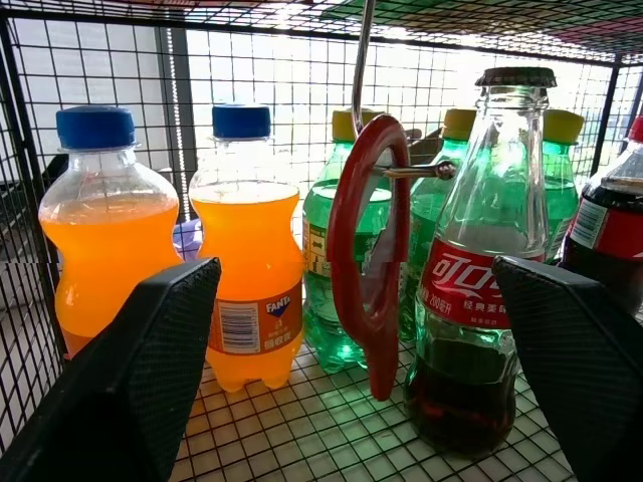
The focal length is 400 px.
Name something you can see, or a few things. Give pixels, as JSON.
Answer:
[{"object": "red bottle opener", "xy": [371, 252]}]

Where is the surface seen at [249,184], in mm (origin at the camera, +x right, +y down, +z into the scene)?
(-37, -30, 206)

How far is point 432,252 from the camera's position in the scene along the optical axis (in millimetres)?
195

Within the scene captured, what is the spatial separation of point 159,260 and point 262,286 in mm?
54

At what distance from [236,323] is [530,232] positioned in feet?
0.492

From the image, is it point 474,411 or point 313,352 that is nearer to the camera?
point 474,411

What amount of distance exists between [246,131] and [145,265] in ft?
0.267

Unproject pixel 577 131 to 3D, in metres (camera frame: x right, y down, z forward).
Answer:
(0.165, -0.072, 0.255)

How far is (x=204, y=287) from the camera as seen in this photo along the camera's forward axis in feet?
0.286

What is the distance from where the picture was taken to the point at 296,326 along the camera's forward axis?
0.768ft

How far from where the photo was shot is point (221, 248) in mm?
205

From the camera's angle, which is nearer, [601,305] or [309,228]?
[601,305]

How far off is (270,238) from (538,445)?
0.177 m

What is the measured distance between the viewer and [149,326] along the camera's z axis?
0.204 ft

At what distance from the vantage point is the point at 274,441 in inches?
8.13

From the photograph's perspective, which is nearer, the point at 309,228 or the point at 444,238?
the point at 444,238

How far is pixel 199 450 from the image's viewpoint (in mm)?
200

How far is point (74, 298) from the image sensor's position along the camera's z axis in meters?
0.177
